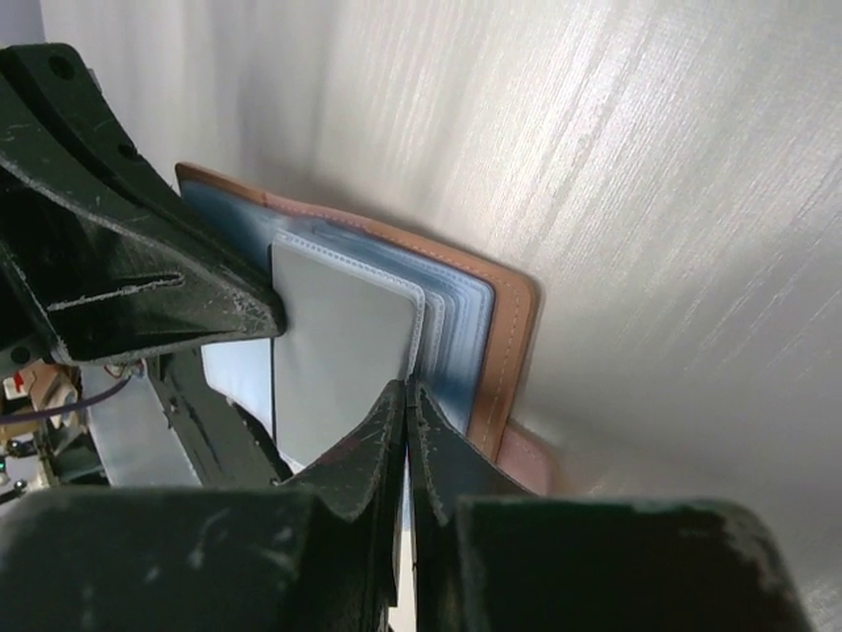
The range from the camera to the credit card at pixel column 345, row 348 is 0.16 m.
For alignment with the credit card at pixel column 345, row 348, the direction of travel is left.
